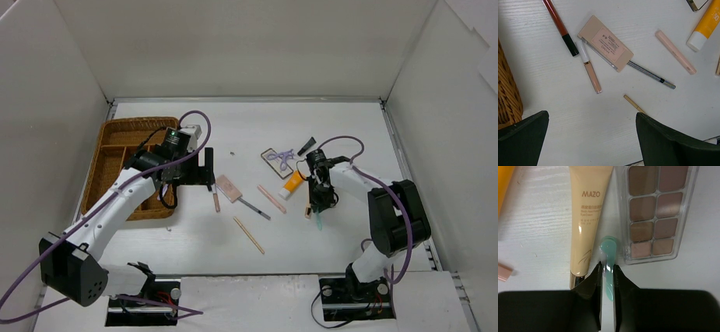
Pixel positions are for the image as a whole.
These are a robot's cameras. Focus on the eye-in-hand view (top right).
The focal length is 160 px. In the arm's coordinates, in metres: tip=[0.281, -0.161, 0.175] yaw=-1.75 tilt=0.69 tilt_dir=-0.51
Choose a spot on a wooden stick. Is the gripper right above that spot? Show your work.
Wooden stick: pixel (634, 103)
Going straight down, the gripper lands at: (572, 87)
Gap right in the picture ≈ 0.129 m
Gap up in the picture ≈ -0.039 m
Picture right, in the arm's axes = (cos(yaw), sin(yaw)) = (cos(-1.75), sin(-1.75)) = (-0.178, -0.984)
Picture up, in the arm's axes = (-sin(yaw), cos(yaw)) = (0.984, -0.178)
Move = gap right · picture right + gap up · picture up = 0.129 · (-0.178, -0.984) + (-0.039) · (0.984, -0.178) = (-0.061, -0.120) m
New position = tip + move = (0.281, -0.161) + (-0.061, -0.120) = (0.220, -0.281) m
Distance to move = √((-0.061)² + (-0.120)²) = 0.135 m
Lined up (within 0.02 m)? 0.135 ≥ 0.02, so no
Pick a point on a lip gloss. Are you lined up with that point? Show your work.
Lip gloss: pixel (590, 69)
Going straight down, the gripper lands at: (572, 87)
Gap right in the picture ≈ 0.032 m
Gap up in the picture ≈ 0.035 m
Picture right, in the arm's axes = (cos(yaw), sin(yaw)) = (cos(-1.75), sin(-1.75)) = (-0.178, -0.984)
Picture up, in the arm's axes = (-sin(yaw), cos(yaw)) = (0.984, -0.178)
Move = gap right · picture right + gap up · picture up = 0.032 · (-0.178, -0.984) + 0.035 · (0.984, -0.178) = (0.029, -0.038) m
New position = tip + move = (0.281, -0.161) + (0.029, -0.038) = (0.310, -0.199) m
Distance to move = √(0.029² + (-0.038)²) = 0.048 m
Lined up (within 0.02 m)? 0.048 ≥ 0.02, so no
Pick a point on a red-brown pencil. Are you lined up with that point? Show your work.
Red-brown pencil: pixel (559, 25)
Going straight down, the gripper lands at: (572, 87)
Gap right in the picture ≈ -0.019 m
Gap up in the picture ≈ 0.107 m
Picture right, in the arm's axes = (cos(yaw), sin(yaw)) = (cos(-1.75), sin(-1.75)) = (-0.178, -0.984)
Picture up, in the arm's axes = (-sin(yaw), cos(yaw)) = (0.984, -0.178)
Move = gap right · picture right + gap up · picture up = -0.019 · (-0.178, -0.984) + 0.107 · (0.984, -0.178) = (0.109, 0.000) m
New position = tip + move = (0.281, -0.161) + (0.109, 0.000) = (0.390, -0.161) m
Distance to move = √(0.109² + 0.000²) = 0.109 m
Lined up (within 0.02 m)? 0.109 ≥ 0.02, so no
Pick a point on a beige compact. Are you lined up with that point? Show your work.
Beige compact: pixel (605, 47)
Going straight down, the gripper lands at: (572, 87)
Gap right in the picture ≈ 0.060 m
Gap up in the picture ≈ 0.073 m
Picture right, in the arm's axes = (cos(yaw), sin(yaw)) = (cos(-1.75), sin(-1.75)) = (-0.178, -0.984)
Picture up, in the arm's axes = (-sin(yaw), cos(yaw)) = (0.984, -0.178)
Move = gap right · picture right + gap up · picture up = 0.060 · (-0.178, -0.984) + 0.073 · (0.984, -0.178) = (0.061, -0.072) m
New position = tip + move = (0.281, -0.161) + (0.061, -0.072) = (0.342, -0.233) m
Distance to move = √(0.061² + (-0.072)²) = 0.094 m
Lined up (within 0.02 m)? 0.094 ≥ 0.02, so no
